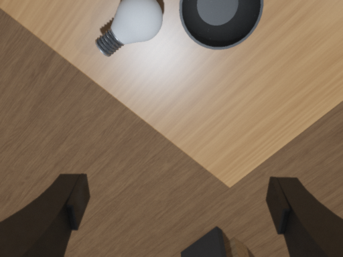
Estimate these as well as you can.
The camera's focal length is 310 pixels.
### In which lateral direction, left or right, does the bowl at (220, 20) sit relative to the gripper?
Right

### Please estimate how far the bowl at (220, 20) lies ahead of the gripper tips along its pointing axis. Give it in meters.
About 0.307 meters

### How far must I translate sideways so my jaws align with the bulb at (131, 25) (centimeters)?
Left 5.1 centimeters

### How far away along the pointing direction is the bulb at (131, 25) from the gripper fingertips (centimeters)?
About 25.7 centimeters

